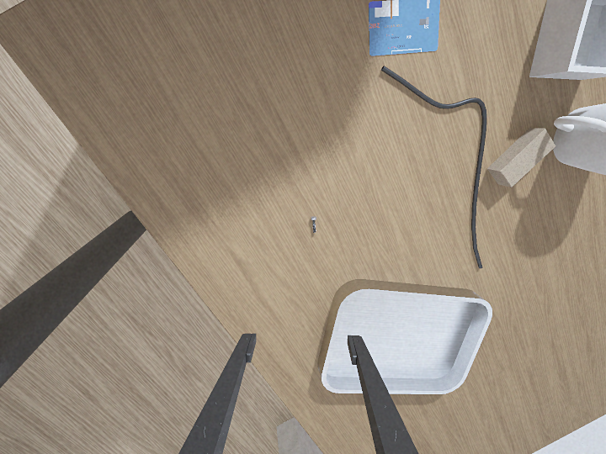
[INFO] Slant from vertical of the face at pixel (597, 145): 3 degrees
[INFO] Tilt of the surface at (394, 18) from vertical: 90 degrees
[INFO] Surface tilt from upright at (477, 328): 1 degree
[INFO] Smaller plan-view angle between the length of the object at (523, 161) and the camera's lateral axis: 45 degrees
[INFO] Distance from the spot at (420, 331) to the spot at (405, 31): 17.2 in
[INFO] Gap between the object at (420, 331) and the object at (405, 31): 11.7 in
